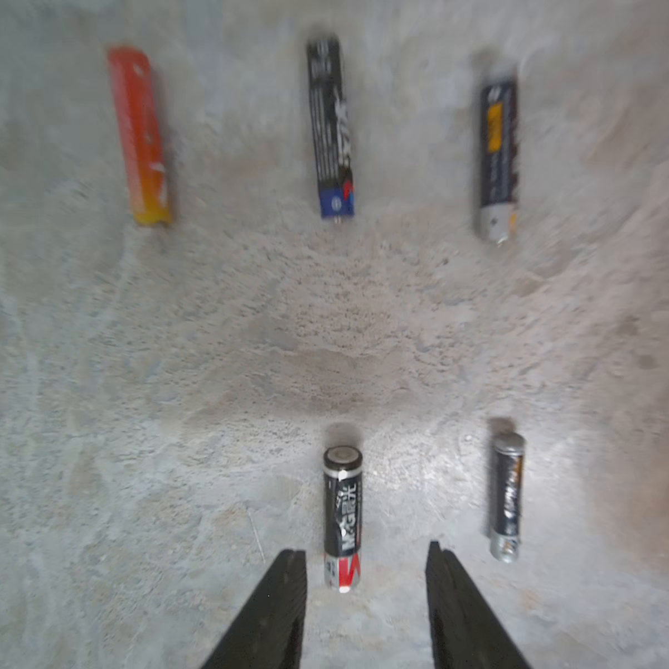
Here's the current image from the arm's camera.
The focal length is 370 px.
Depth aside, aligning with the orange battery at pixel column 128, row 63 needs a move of 6.6 cm left and 10.7 cm up.
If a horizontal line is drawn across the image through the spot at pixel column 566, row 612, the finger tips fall above it.
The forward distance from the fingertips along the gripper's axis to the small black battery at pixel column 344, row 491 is 2.6 cm.
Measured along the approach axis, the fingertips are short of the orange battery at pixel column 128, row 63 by 6.1 cm.
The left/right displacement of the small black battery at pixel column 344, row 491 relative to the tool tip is 0.9 cm left.
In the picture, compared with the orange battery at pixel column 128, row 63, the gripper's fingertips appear lower.
